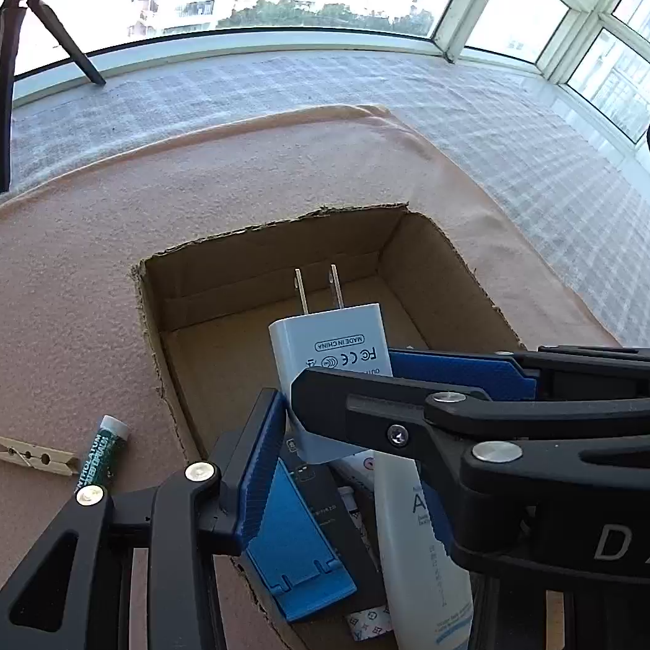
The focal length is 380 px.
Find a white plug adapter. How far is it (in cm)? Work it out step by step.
Position in the image: (327, 354)
Edge pixels: (278, 373), (387, 350)
Size in pixels = √((387 - 278)² + (373 - 350)²) = 111 px
True size ≈ 3.5 cm
Distance = focal length · true size / size in pixels = 380 · 3.5 / 111 = 12.0 cm
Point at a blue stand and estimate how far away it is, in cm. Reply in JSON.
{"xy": [296, 552], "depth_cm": 14.4}
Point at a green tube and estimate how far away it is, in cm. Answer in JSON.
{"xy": [101, 456], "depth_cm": 14.3}
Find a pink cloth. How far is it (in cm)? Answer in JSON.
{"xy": [36, 278], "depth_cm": 18.8}
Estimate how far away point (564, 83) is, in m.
1.12
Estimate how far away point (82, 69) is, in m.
0.28
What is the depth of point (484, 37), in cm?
81.4
